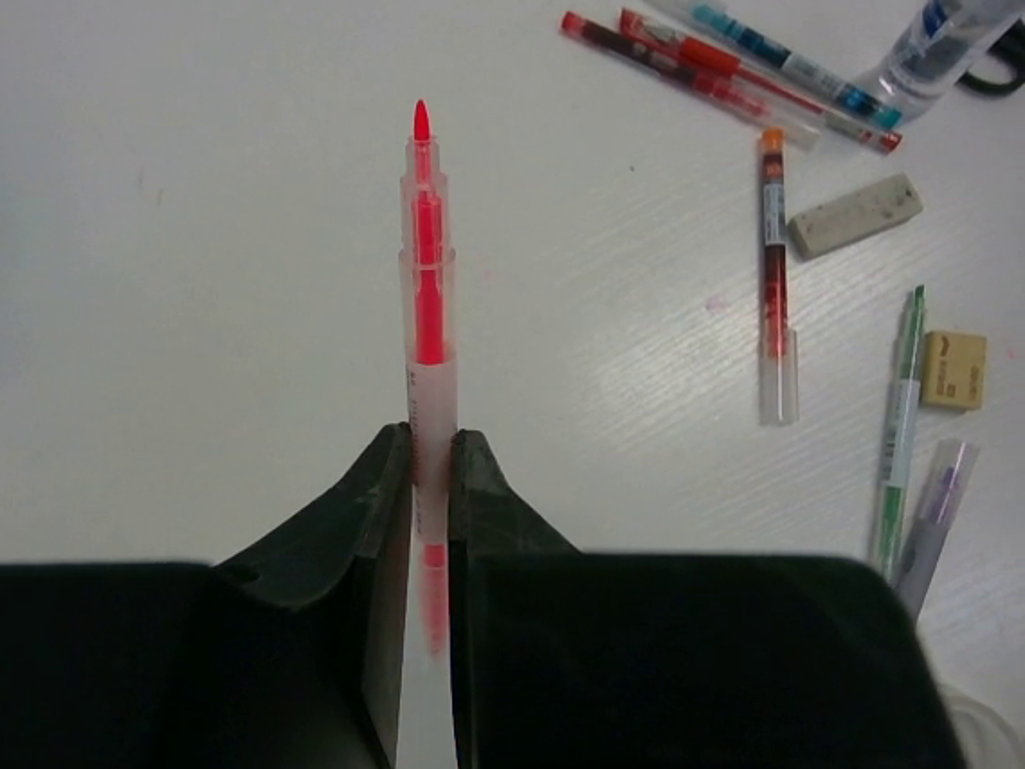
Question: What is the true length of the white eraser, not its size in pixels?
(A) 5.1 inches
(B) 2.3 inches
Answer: (B)

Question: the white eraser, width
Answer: 0.9 inches

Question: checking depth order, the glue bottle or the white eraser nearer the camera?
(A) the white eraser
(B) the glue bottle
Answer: (B)

